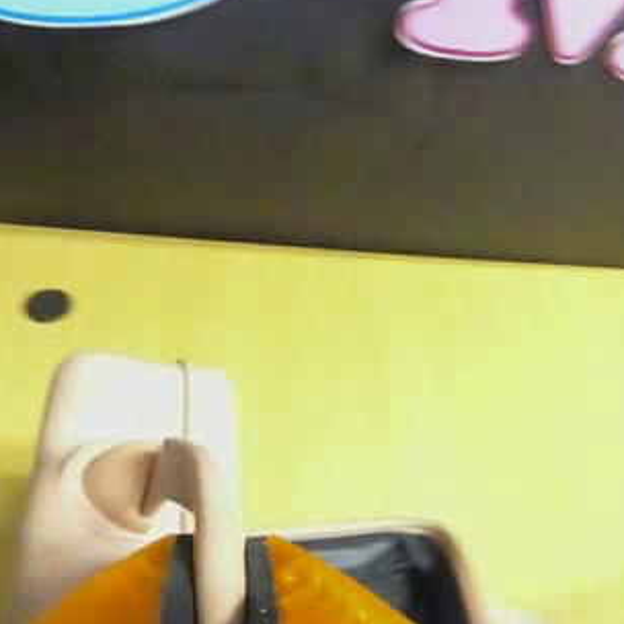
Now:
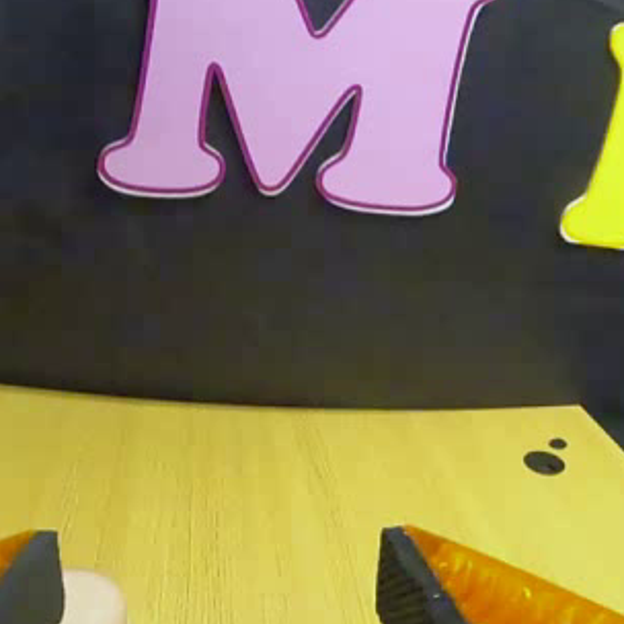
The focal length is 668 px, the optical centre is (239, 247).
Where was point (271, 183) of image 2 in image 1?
[570, 53]
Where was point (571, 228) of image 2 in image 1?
out of view
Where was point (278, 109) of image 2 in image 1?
out of view
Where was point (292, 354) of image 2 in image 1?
[539, 217]
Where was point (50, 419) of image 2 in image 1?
[288, 280]
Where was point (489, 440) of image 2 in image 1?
out of view
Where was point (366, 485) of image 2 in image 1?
[590, 350]
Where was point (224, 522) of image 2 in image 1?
[487, 392]
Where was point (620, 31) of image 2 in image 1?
out of view
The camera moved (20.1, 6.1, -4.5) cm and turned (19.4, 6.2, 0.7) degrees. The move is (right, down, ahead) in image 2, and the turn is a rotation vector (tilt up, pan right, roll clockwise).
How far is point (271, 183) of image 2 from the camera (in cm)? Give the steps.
In image 1: (570, 53)
Lens distortion: too large to triangulate
Depth ≈ 63.3 cm
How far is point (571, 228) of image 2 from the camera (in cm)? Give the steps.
In image 1: out of view, so can't triangulate
Depth ≈ 69.4 cm
